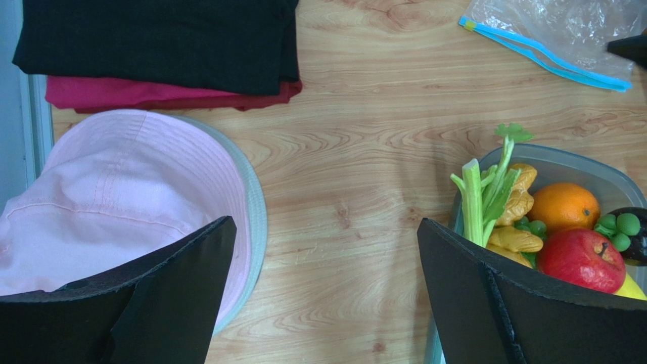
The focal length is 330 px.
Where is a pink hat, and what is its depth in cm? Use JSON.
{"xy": [140, 180], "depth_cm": 24.8}
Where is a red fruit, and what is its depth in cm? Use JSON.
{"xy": [578, 256], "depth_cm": 33.4}
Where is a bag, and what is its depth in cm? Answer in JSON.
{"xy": [558, 31], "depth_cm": 48.4}
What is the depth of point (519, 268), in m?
0.09
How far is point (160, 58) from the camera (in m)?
0.35
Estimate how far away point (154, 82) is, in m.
0.36
